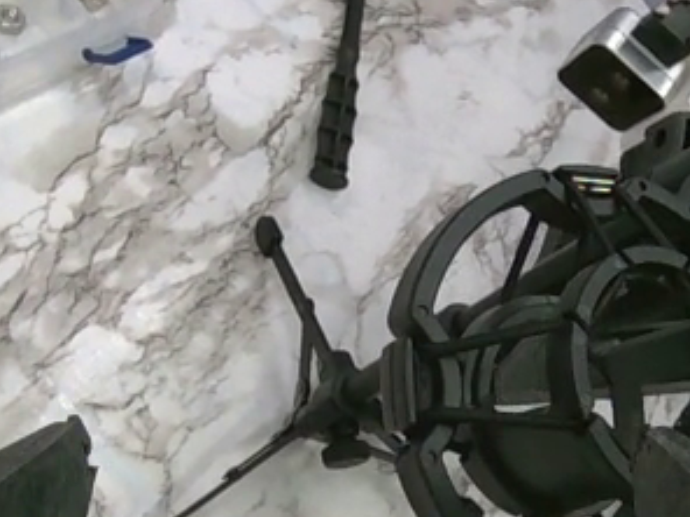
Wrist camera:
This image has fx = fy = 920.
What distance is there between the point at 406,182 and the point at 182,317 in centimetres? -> About 17.5 cm.
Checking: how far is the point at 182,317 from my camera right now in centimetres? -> About 45.8 cm.
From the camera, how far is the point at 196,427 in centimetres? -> About 43.8 cm.
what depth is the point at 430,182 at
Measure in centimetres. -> About 57.1 cm.
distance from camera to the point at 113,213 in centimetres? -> About 46.4 cm.
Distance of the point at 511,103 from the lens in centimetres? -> About 63.7 cm.
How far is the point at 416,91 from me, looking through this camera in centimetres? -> About 59.7 cm.
